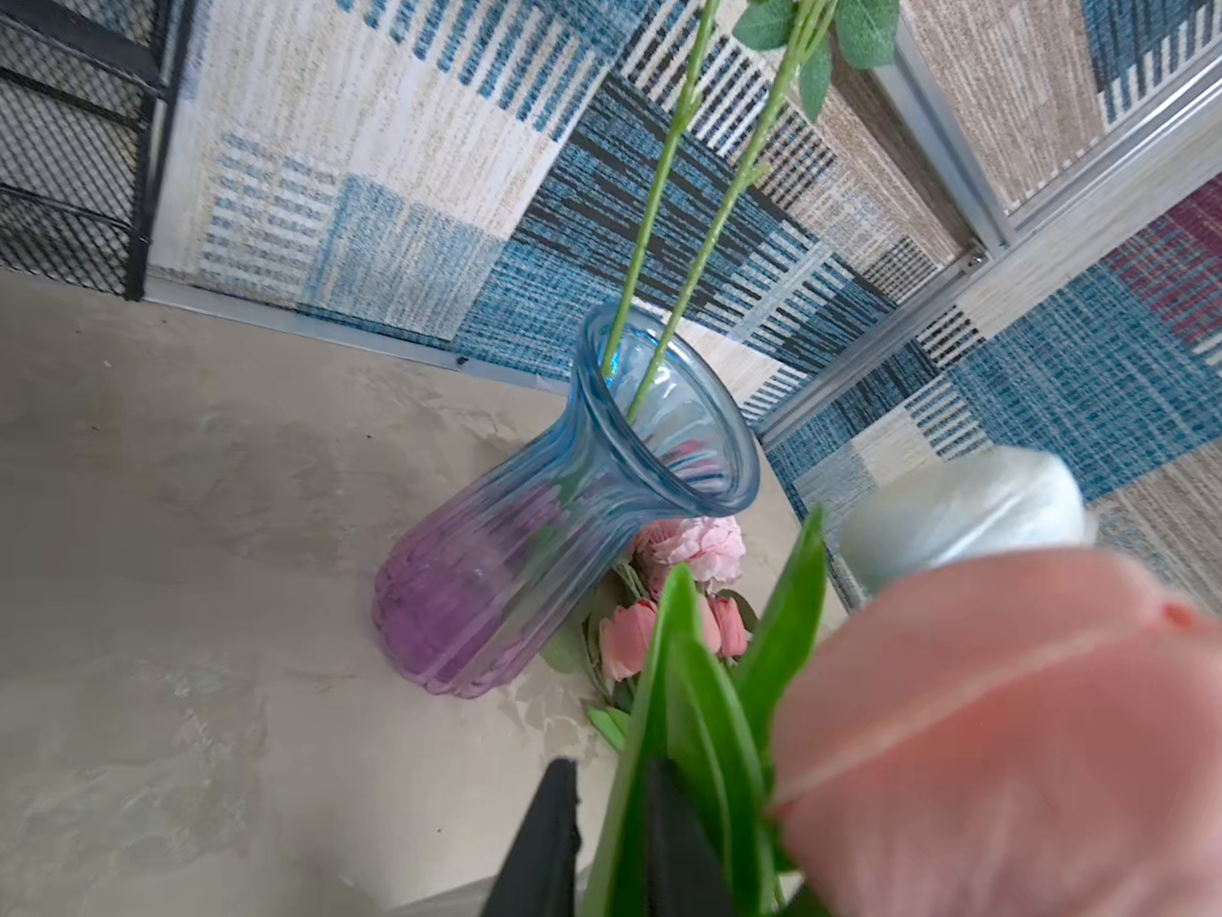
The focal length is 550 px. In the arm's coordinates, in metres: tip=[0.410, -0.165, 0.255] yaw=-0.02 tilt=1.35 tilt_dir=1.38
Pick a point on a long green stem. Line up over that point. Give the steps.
Long green stem: pixel (808, 42)
Spot straight below the gripper: (617, 786)
Gap right in the picture ≈ 0.023 m
Gap up in the picture ≈ 0.253 m
Picture right, in the arm's axes = (cos(yaw), sin(yaw)) = (cos(-0.02), sin(-0.02)) = (1.000, -0.020)
Picture up, in the arm's axes = (-sin(yaw), cos(yaw)) = (0.020, 1.000)
Move = gap right · picture right + gap up · picture up = 0.023 · (1.000, -0.020) + 0.253 · (0.020, 1.000) = (0.028, 0.253) m
New position = tip + move = (0.410, -0.165) + (0.028, 0.253) = (0.438, 0.088) m
Distance to move = √(0.028² + 0.253²) = 0.255 m
Lined up before moving (within 0.02 m)? 0.255 ≥ 0.02, so no
